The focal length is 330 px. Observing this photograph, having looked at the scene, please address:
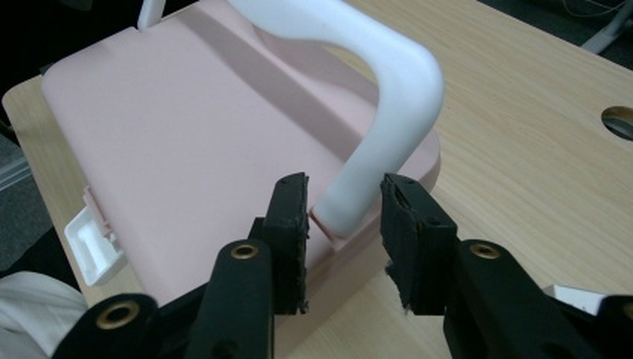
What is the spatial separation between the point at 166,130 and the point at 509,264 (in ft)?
0.552

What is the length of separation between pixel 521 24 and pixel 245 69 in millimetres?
429

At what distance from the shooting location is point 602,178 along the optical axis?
31.0 centimetres

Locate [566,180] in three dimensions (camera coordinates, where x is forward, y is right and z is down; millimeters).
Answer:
(310, 242, 1)

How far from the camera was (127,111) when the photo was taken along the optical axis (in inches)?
7.26

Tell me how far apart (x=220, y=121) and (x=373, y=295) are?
0.603 feet

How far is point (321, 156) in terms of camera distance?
154 mm

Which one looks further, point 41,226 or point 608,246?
point 41,226

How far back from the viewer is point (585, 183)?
0.308m

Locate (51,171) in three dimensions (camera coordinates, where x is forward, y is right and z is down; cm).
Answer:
(34.9, -28.7, -0.8)

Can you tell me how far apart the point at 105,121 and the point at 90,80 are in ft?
0.131

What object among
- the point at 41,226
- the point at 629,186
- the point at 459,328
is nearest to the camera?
the point at 459,328

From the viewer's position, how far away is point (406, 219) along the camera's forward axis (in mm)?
76

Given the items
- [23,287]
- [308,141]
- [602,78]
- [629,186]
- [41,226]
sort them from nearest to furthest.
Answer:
[308,141], [629,186], [23,287], [602,78], [41,226]

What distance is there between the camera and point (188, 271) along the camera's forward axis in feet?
0.379

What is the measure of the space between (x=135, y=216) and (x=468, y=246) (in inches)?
5.18

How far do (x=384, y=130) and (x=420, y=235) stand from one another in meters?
0.034

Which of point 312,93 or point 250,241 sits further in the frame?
point 312,93

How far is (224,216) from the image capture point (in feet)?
0.442

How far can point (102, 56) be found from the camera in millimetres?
210

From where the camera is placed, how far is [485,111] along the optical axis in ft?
1.183

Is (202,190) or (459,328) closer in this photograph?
(459,328)

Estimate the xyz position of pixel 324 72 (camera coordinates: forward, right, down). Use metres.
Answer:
(0.189, 0.005, -0.062)
